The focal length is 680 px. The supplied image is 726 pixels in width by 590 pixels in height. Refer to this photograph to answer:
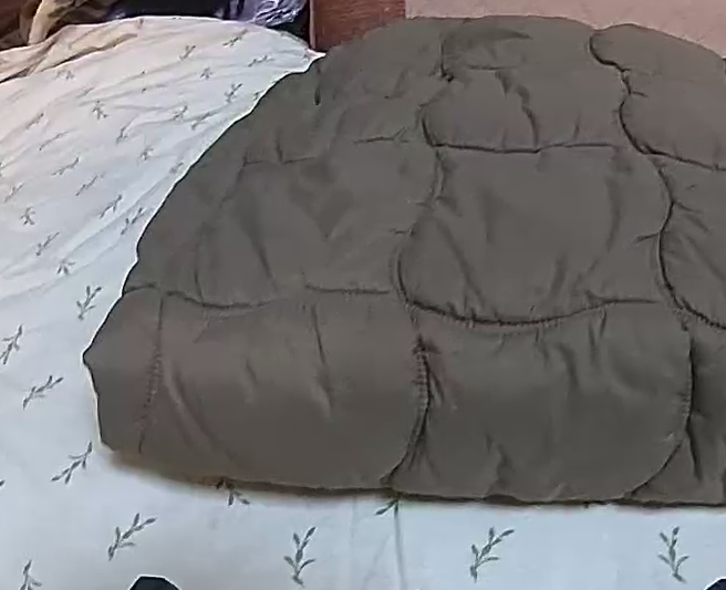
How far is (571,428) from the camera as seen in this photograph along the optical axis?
0.226m

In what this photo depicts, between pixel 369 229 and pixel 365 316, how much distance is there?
0.133ft

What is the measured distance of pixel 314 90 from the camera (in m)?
0.384

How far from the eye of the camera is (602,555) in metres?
0.248

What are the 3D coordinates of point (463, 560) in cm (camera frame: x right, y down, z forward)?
(3.9, 10.5, 25.3)

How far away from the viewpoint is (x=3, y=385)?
33.9 cm

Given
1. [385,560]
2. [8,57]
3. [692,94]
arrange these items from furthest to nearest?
[8,57]
[692,94]
[385,560]

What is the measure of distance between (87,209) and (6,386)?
168 mm

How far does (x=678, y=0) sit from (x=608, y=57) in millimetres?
303

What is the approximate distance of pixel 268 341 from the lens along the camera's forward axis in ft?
0.770

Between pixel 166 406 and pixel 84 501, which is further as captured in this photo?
pixel 84 501

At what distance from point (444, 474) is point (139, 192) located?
331mm

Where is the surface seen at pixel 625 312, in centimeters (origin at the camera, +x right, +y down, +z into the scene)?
(9.0, 0.5, 22.3)

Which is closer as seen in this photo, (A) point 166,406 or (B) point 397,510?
(A) point 166,406

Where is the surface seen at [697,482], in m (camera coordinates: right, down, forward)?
(0.130, 0.070, 0.234)

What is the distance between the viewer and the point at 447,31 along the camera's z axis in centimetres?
39.8

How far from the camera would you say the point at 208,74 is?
1.988 ft

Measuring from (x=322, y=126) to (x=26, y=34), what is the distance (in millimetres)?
497

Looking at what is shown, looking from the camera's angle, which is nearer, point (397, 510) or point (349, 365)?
point (349, 365)

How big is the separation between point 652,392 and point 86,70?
612mm

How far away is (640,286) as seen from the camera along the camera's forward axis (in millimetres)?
229

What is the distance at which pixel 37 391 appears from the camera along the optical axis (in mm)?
333

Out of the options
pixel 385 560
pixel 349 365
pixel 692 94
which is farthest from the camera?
pixel 692 94
